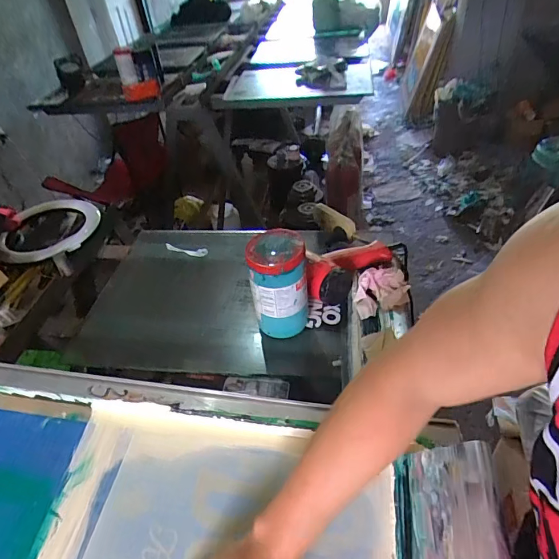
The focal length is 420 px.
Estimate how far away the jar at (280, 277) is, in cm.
70.9
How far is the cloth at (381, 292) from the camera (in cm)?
75.3
